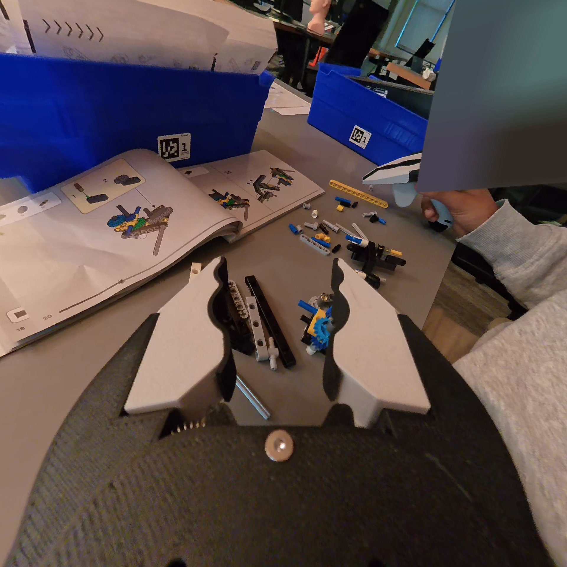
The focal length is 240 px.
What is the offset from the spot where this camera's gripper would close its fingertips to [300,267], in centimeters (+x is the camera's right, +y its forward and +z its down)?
(1.8, 9.7, -0.2)

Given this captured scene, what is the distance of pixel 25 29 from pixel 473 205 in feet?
1.479

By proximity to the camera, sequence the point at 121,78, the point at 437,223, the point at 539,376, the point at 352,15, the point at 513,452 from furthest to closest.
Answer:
the point at 352,15, the point at 437,223, the point at 121,78, the point at 539,376, the point at 513,452

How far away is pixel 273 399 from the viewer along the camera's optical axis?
0.535ft

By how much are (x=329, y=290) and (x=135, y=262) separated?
0.568ft

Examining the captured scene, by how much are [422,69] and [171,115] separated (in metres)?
2.177

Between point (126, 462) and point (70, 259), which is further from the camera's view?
point (70, 259)

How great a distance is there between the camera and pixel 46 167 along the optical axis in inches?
7.59

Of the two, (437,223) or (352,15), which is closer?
(437,223)

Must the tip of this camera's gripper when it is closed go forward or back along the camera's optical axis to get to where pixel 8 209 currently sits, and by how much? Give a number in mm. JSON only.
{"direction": "forward", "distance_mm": 36}

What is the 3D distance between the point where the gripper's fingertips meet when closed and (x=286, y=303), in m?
0.072

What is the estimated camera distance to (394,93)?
46.1cm

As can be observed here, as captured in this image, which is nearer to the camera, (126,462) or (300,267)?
(126,462)

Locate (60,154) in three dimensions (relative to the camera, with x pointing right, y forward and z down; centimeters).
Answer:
(-18.1, 19.4, -10.5)

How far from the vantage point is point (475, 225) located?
0.333 meters

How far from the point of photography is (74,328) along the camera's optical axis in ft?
0.508

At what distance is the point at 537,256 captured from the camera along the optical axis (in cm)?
31.4

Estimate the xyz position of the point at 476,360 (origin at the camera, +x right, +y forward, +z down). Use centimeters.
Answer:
(16.4, 20.1, 6.5)

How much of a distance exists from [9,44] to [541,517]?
419 millimetres

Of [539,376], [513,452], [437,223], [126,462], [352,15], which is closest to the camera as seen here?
[126,462]

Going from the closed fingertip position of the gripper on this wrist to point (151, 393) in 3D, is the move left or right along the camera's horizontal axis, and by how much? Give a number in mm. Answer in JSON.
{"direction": "left", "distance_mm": 36}

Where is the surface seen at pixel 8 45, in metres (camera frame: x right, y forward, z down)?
(-0.180, 0.156, -0.156)

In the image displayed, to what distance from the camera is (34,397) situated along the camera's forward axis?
129 millimetres

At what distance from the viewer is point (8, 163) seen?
6.84 inches

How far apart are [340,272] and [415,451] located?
3.25 inches

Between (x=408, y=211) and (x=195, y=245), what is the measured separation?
1.219 feet

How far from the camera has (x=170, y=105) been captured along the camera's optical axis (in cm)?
22.9
